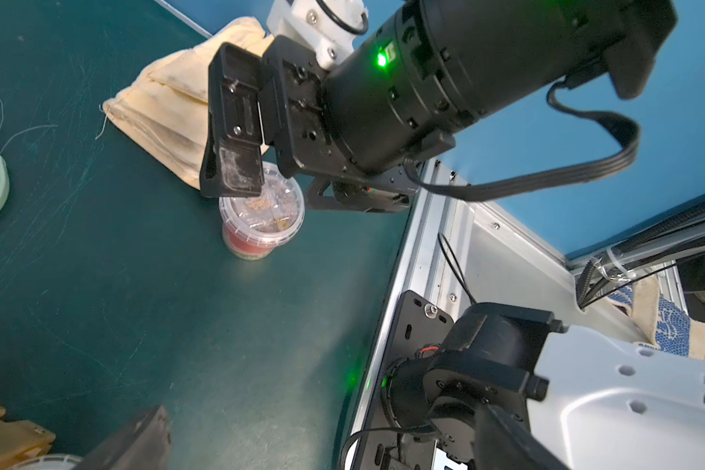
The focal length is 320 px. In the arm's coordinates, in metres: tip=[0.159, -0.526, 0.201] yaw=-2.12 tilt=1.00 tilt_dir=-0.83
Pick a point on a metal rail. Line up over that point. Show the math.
Metal rail: at (429, 266)
Going straight down, the gripper lands at: (225, 412)
Error right in the picture ≈ 0.216 m
Error up in the picture ≈ 0.138 m
Picture right, in the arm's axes = (cos(yaw), sin(yaw)) = (cos(-2.12), sin(-2.12)) = (-0.522, -0.853)
Picture up, in the arm's axes = (-sin(yaw), cos(yaw)) = (0.853, -0.522)
Move = error right × picture right + error up × picture up = 0.216 × (-0.522, -0.853) + 0.138 × (0.853, -0.522) = (0.005, -0.256) m
New position = tip + move = (0.159, -0.526) + (0.005, -0.256) = (0.164, -0.782) m
Length of the move = √(0.005² + (-0.256)²) = 0.256 m
Lined up before the move (within 0.02 m)? 0.256 ≥ 0.02, so no
